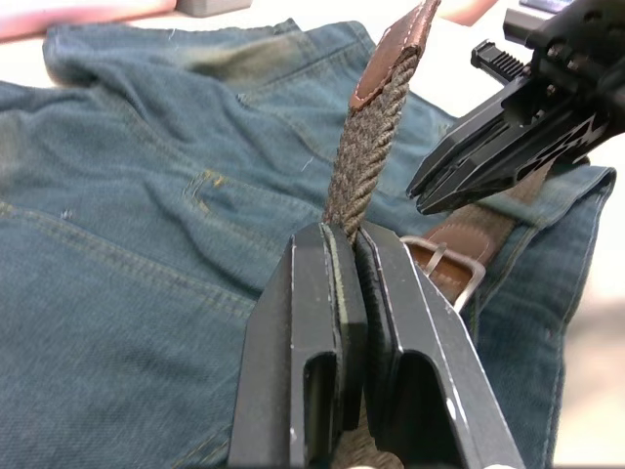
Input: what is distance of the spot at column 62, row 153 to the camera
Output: 24.0 cm
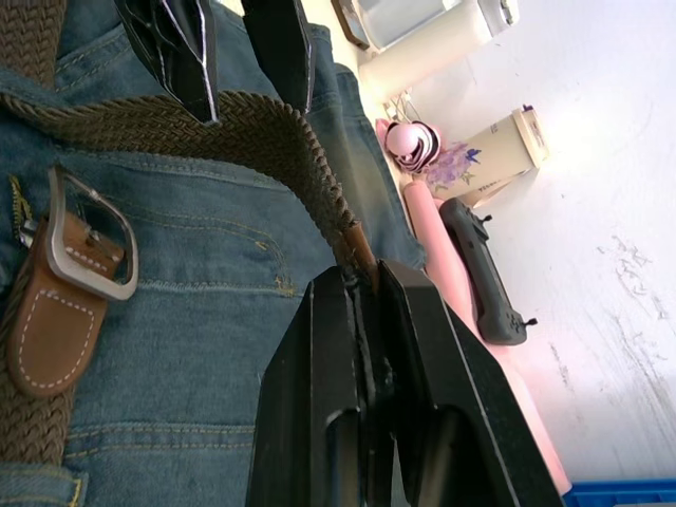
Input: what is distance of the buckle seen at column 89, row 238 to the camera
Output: 14.4 cm
